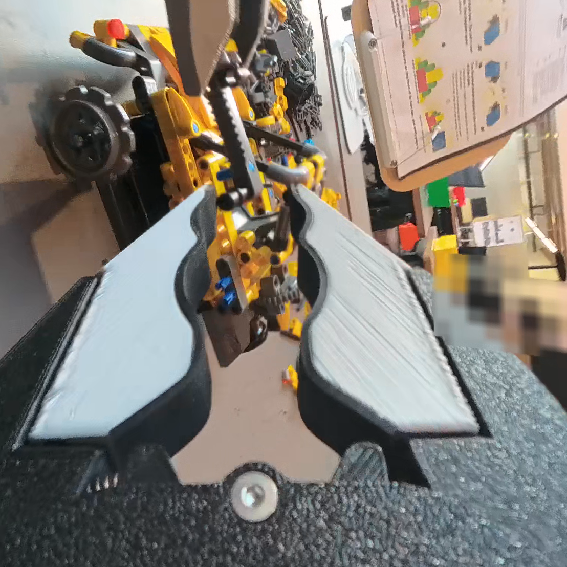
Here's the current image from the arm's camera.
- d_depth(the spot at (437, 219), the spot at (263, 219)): 393.0 centimeters
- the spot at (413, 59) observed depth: 57.5 centimeters
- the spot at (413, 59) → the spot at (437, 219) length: 381.4 centimeters
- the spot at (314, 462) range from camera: 45.4 centimeters
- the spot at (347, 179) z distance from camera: 68.0 centimeters
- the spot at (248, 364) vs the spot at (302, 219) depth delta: 20.7 centimeters
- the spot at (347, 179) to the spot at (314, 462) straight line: 42.9 centimeters
